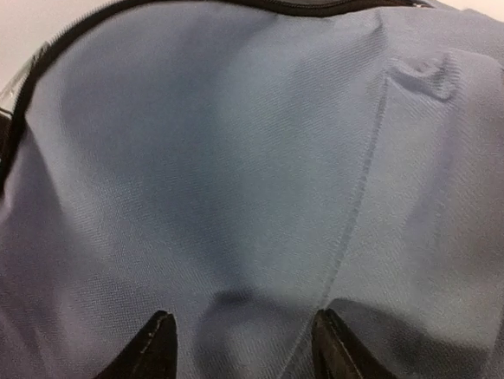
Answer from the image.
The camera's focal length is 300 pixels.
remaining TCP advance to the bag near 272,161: 6 cm
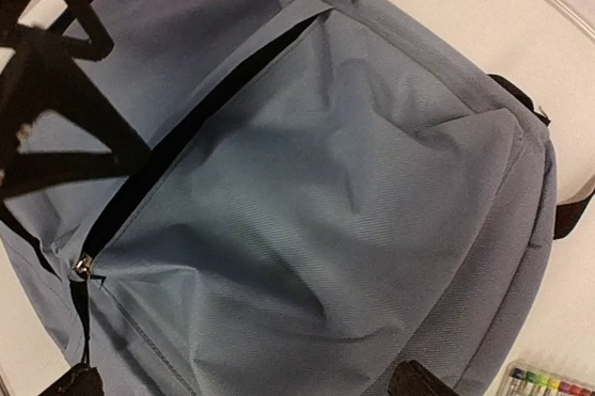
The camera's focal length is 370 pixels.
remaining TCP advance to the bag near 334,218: 9 cm
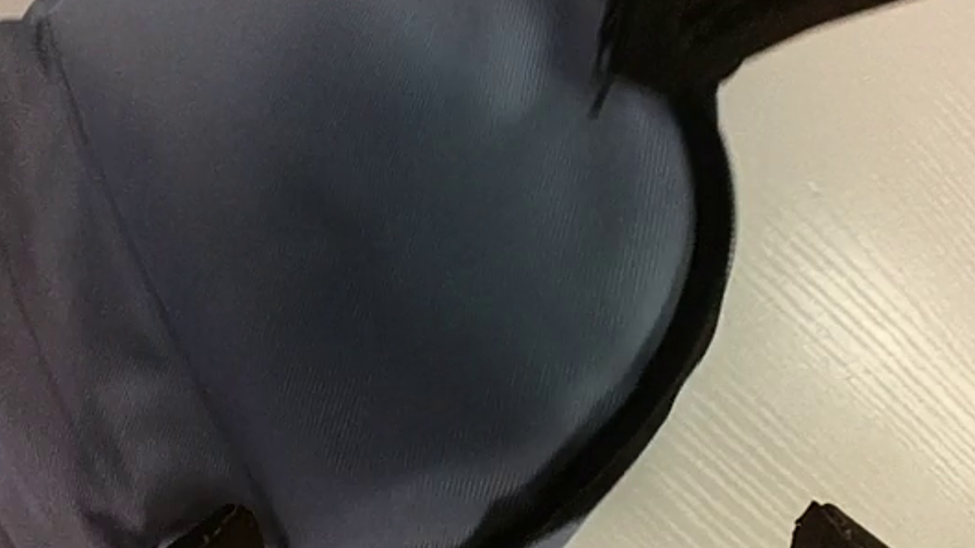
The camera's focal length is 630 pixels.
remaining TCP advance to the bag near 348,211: 13 cm
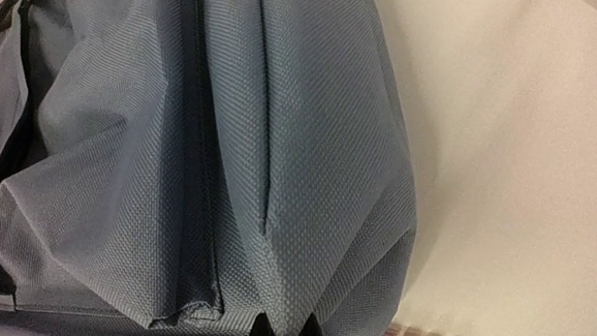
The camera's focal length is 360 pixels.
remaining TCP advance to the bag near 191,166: 5 cm
